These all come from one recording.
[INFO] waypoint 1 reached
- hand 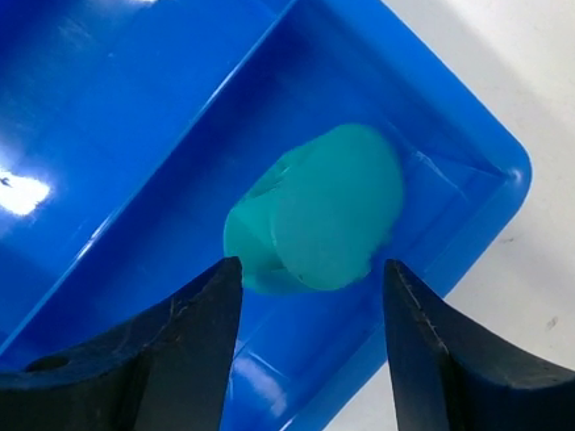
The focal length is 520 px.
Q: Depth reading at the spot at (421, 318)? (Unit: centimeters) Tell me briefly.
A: Approximately 9.6 cm.
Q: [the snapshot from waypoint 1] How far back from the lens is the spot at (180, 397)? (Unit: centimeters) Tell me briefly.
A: Looks like 9.6 cm.
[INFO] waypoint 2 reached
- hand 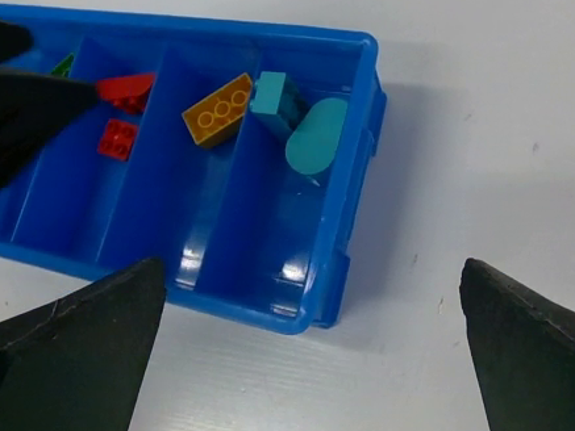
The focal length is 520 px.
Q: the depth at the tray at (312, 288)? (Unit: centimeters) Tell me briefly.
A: I'd say 30.6 cm.
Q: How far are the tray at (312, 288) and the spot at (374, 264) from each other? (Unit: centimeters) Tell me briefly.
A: 9.0 cm
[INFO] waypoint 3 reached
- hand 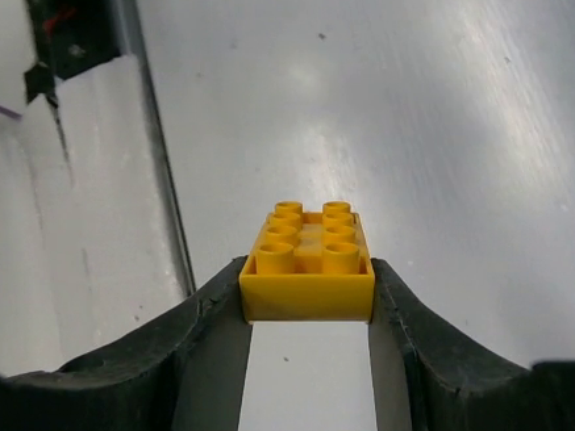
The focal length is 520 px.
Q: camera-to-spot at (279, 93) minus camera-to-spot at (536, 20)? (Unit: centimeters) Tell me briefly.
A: The spot at (279, 93) is farther by 7.4 cm.
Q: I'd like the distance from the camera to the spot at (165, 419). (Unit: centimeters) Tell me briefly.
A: 7.2 cm from the camera.
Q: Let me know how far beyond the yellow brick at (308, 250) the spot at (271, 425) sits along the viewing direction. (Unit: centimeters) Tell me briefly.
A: Close to 24.9 cm.
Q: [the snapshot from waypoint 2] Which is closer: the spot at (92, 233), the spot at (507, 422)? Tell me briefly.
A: That's the spot at (507, 422).
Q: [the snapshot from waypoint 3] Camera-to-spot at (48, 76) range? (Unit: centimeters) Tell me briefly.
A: That's 53.0 cm.
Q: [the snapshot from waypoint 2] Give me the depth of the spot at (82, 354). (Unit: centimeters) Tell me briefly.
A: It's roughly 10.6 cm from the lens.
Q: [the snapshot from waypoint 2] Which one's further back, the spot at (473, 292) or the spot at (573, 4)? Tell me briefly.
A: The spot at (573, 4) is more distant.
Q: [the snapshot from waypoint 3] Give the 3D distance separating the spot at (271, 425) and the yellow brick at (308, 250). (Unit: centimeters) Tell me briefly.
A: I get 28.9 cm.
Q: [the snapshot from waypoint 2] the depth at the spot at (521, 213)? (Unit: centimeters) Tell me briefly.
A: Roughly 35.5 cm.
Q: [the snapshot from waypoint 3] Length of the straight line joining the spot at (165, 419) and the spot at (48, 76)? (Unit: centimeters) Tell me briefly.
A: Around 53.5 cm.
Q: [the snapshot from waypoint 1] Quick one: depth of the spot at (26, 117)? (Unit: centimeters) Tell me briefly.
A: 21.3 cm.
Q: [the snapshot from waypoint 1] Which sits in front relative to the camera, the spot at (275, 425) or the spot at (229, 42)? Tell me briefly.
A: the spot at (275, 425)
